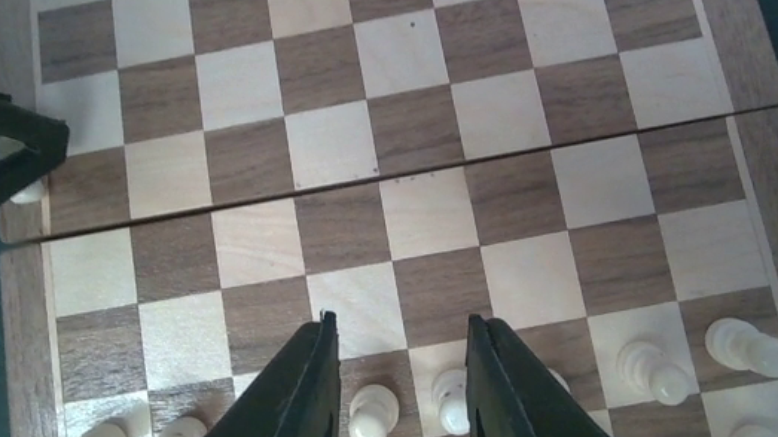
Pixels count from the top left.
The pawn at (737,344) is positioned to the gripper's right.
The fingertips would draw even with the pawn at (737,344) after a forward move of 6.3 cm.
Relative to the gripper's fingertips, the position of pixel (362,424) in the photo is lower.
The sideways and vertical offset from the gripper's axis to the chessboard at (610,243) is 7.2 cm right and 4.3 cm down.
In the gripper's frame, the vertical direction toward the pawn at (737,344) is down.
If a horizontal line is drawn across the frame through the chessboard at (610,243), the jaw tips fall below it.
